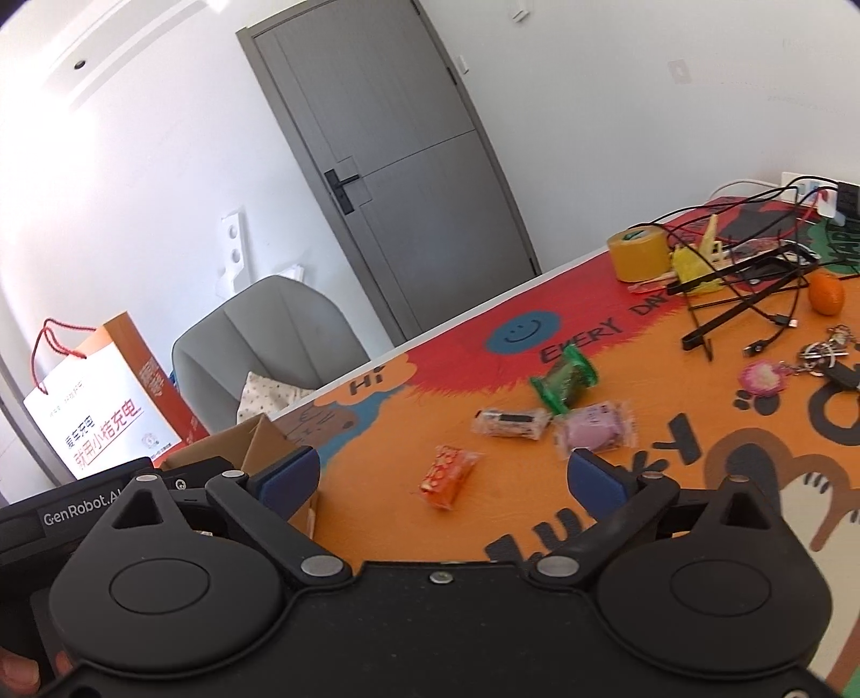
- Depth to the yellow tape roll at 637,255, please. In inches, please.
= 17.2
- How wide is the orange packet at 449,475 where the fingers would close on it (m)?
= 0.029
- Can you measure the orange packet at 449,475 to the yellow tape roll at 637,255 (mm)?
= 345
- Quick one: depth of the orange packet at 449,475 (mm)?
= 294
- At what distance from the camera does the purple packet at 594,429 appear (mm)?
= 262
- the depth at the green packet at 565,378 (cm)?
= 31.9
